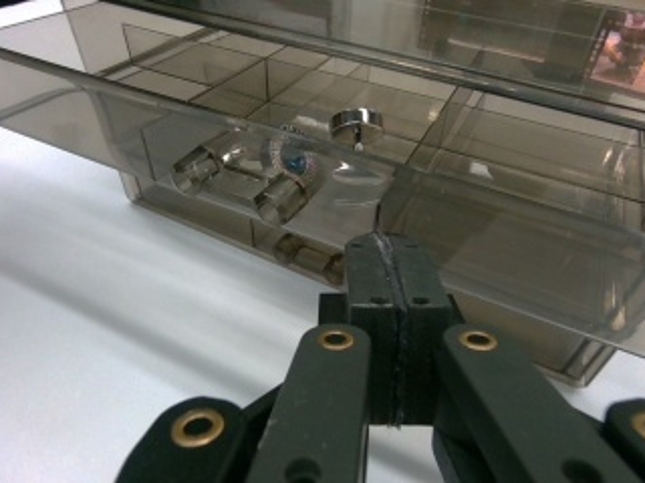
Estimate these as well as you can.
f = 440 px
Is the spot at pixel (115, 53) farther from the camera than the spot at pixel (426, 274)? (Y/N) Y
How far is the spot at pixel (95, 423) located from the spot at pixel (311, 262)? 9.8 centimetres
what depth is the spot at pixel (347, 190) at 9.4 centimetres
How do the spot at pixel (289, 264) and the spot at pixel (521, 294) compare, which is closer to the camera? the spot at pixel (521, 294)
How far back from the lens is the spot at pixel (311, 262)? 19.2 centimetres
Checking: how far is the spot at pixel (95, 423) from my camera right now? 15.3 centimetres
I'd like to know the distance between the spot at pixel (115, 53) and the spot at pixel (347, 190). 15.9 centimetres
